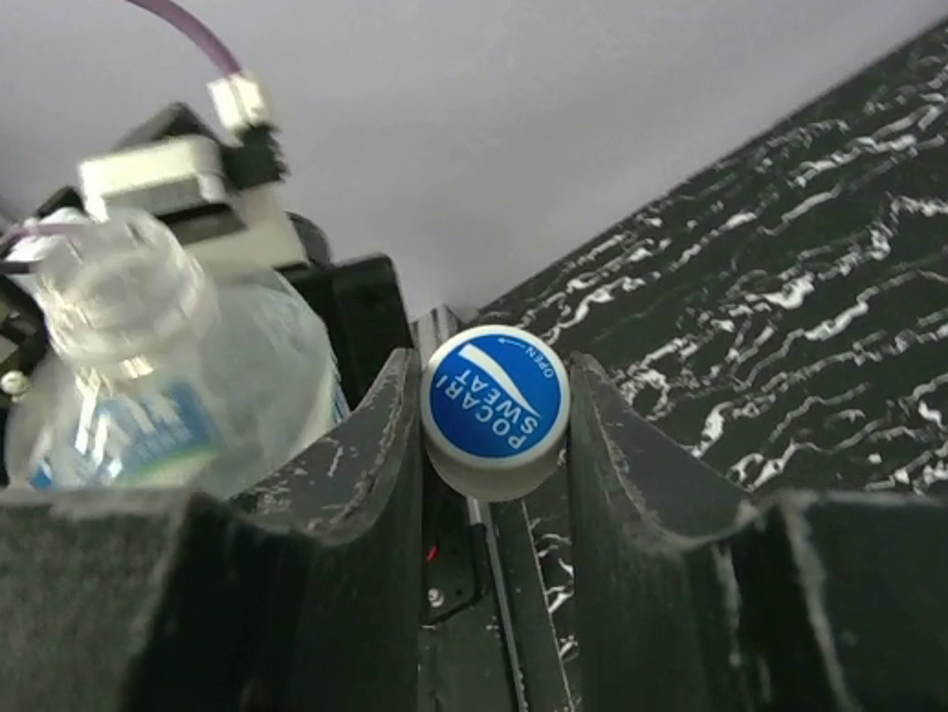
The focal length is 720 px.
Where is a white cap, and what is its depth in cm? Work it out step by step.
Position in the image: (496, 395)
Endpoints: (496, 325), (496, 500)
Span in the image = 500 - 325 = 175 px
Physical span ≈ 3.2 cm
Depth = focal length * physical span / span in the image = 720 * 3.2 / 175 = 13.2 cm
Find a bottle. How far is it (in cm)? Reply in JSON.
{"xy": [189, 377], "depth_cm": 15.1}
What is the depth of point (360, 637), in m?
0.067
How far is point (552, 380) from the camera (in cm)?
13.3
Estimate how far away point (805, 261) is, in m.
0.634
